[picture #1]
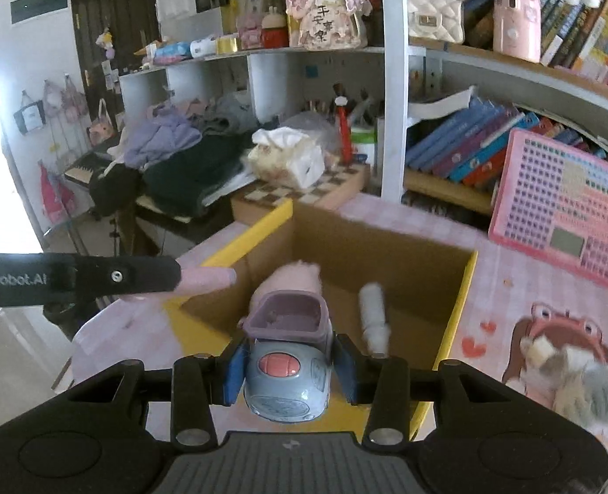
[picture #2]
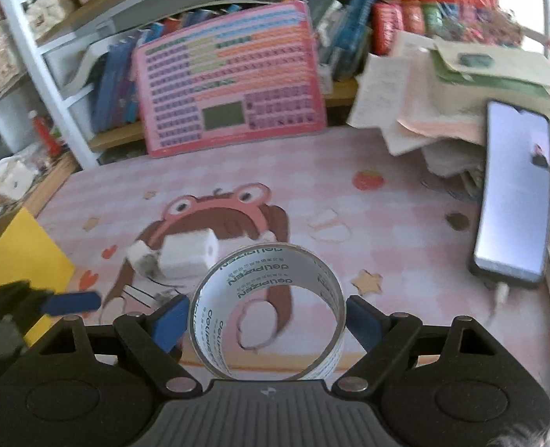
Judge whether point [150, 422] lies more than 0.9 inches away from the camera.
yes

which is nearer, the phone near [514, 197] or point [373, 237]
the phone near [514, 197]

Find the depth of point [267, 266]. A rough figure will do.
around 6 inches

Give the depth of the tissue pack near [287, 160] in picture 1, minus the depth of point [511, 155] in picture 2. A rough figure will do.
15 inches

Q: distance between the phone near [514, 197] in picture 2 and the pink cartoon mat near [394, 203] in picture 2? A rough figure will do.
around 5 inches

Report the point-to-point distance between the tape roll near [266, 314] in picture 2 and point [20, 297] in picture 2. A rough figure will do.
around 8 inches

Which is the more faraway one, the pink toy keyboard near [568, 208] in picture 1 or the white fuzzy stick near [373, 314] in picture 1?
the pink toy keyboard

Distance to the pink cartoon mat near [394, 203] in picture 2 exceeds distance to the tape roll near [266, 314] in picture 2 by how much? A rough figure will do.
around 2 inches

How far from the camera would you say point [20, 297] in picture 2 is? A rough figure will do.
around 6 inches

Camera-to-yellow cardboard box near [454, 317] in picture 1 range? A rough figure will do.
around 10 inches

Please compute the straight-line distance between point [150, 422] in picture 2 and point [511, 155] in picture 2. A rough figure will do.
around 11 inches

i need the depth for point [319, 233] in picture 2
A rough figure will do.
around 11 inches

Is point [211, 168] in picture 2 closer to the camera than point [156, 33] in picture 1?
yes

